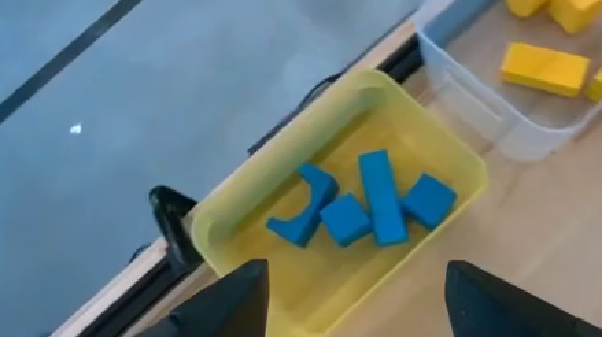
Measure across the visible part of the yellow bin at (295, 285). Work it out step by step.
Real size: about 13.8 cm
Edge pixels: (271, 140), (392, 270)
Size in pixels = sqrt((392 - 271)^2 + (270 - 140)^2) = 178 px
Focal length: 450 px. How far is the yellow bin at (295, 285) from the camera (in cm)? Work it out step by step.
Distance = focal length * real size / size in pixels = 450 * 13.8 / 178 = 34.9 cm
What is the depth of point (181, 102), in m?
1.46
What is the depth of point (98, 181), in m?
1.45
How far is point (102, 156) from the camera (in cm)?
146.7
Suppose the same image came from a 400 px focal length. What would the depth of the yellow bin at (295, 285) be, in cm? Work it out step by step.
Distance = focal length * real size / size in pixels = 400 * 13.8 / 178 = 31.0 cm
